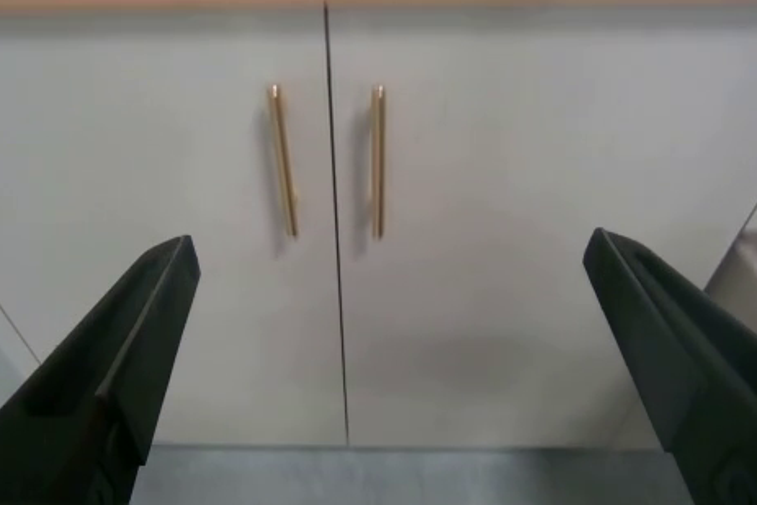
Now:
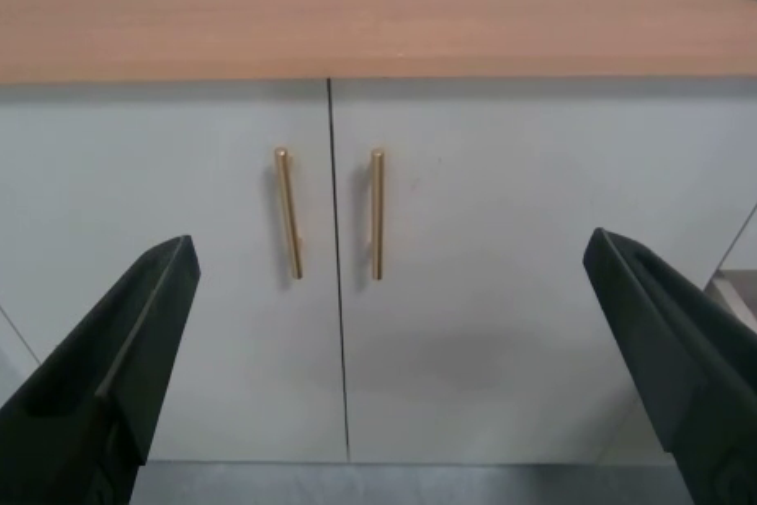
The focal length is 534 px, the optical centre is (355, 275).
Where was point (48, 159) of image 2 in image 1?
[22, 102]
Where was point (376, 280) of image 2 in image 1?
[377, 241]
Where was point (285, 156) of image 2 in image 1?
[278, 96]
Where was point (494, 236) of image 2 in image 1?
[503, 191]
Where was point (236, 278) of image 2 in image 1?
[227, 239]
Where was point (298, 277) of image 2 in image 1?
[294, 237]
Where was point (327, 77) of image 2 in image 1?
[324, 0]
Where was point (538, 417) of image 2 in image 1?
[547, 396]
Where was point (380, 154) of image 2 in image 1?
[381, 93]
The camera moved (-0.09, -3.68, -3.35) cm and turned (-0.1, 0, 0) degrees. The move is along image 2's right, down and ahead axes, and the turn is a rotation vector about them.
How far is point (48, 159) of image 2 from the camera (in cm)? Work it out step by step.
Match in image 1: (22, 102)
Lens distortion: small
With the camera's turn undone = (22, 102) rotated by (0.1, 0, 0) degrees = (22, 101)
Disparity in y = 101 - 159 = -58 px
Pixels from centre = 101 - 275 = -174 px
Depth = (focal length * move down - pixels from centre * move ahead) / disparity = (534 * (-3.68) - (-174) * (-3.35)) / (-58) = (-1965.12 - 582.9) / (-58) = -2548.02 / (-58) = 43.9 cm
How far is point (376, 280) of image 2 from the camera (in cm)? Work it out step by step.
Match in image 1: (377, 241)
Lens distortion: small
With the camera's turn undone = (377, 241) rotated by (0.1, 0, 0) degrees = (377, 240)
Disparity in y = 240 - 280 = -40 px
Pixels from centre = 240 - 275 = -35 px
Depth = (focal length * move down - pixels from centre * move ahead) / disparity = (534 * (-3.68) - (-35) * (-3.35)) / (-40) = (-1965.12 - 117.25) / (-40) = -2082.37 / (-40) = 52.1 cm
